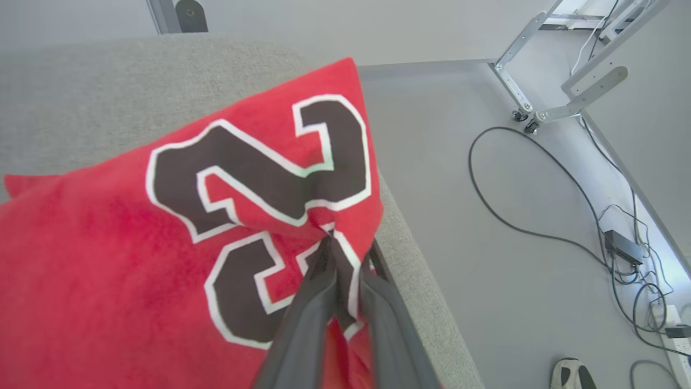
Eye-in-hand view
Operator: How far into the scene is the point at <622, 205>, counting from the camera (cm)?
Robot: That's 64.8 cm.
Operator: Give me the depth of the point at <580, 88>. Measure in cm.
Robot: It's roughly 61.4 cm from the lens.
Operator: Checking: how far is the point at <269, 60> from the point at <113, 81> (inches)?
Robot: Straight line: 5.8 in.
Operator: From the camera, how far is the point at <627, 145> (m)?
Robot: The point at <627, 145> sits about 0.565 m away.
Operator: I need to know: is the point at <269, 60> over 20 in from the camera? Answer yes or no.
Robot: No.
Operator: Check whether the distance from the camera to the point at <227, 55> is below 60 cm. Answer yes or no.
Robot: Yes.
